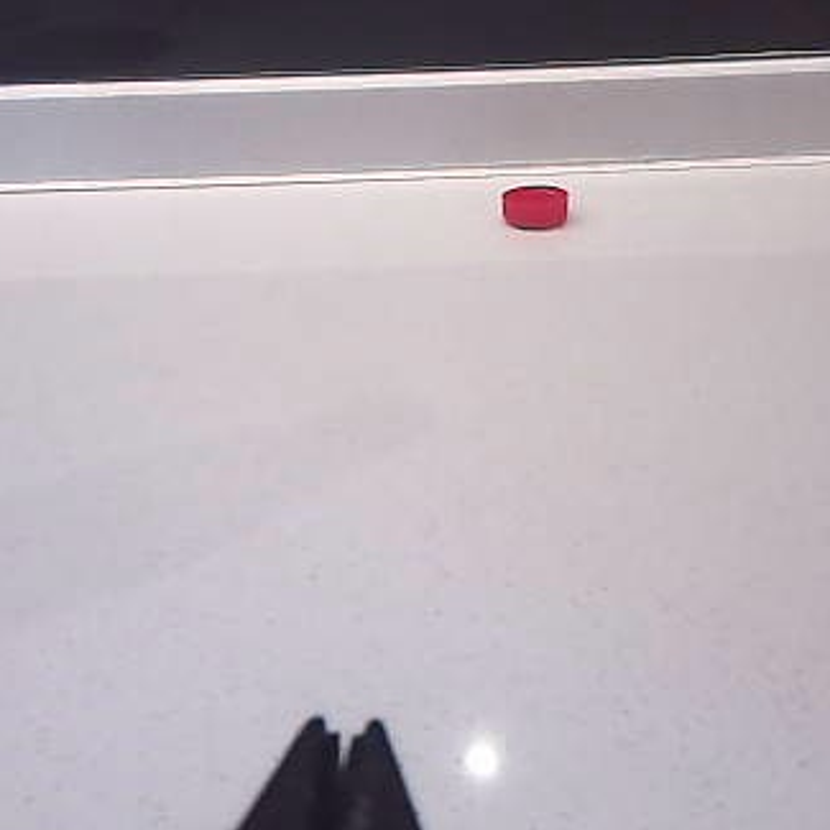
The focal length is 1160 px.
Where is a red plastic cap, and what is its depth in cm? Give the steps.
Pixel: (535, 208)
Edge pixels: (501, 208), (568, 208)
Span in pixels = 568 − 501 = 67 px
True span ≈ 3.2 cm
Depth = focal length × true span / span in pixels = 1160 × 3.2 / 67 = 55.4 cm
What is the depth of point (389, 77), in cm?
63.6
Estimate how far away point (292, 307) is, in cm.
48.5
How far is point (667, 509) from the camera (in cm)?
34.2
